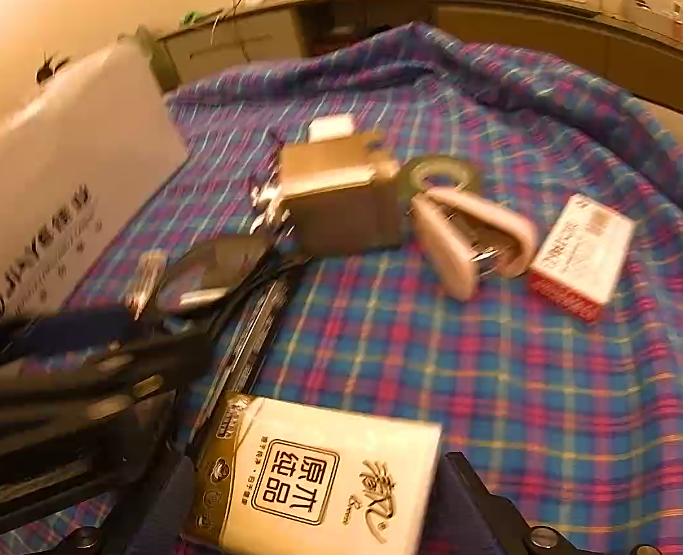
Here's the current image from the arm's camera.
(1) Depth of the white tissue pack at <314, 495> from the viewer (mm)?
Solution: It's 97mm away.
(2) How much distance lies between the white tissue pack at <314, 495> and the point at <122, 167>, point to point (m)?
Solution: They're about 0.252m apart.
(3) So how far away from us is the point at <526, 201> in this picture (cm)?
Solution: I'd estimate 21.6cm.
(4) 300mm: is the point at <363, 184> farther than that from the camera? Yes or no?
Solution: no
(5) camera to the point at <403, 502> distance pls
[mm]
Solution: The point at <403, 502> sits about 91mm away.
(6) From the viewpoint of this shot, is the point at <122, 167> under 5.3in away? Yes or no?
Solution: no
